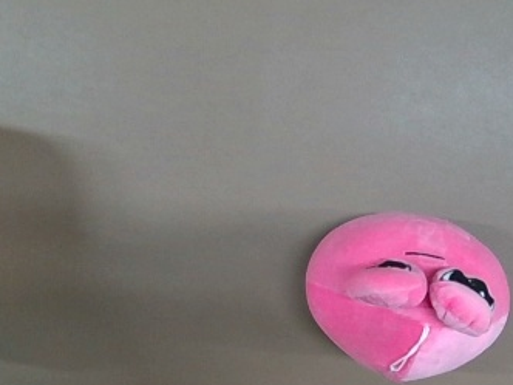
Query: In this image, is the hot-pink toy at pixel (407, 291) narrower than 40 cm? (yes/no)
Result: yes
